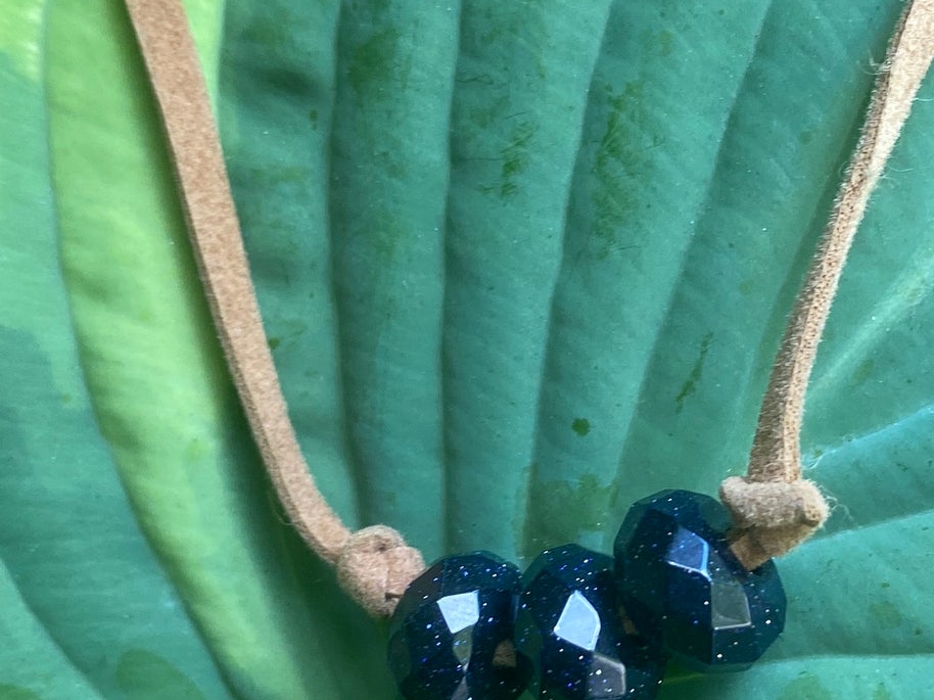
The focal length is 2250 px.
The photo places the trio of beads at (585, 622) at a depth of 0.141m.
